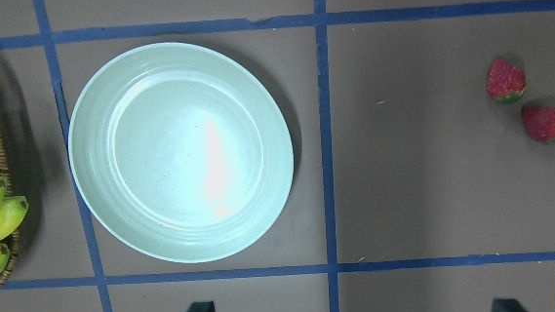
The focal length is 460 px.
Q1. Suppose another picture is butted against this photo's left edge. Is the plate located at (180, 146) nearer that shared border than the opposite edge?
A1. yes

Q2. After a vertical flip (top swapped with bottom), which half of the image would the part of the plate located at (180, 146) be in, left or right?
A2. left

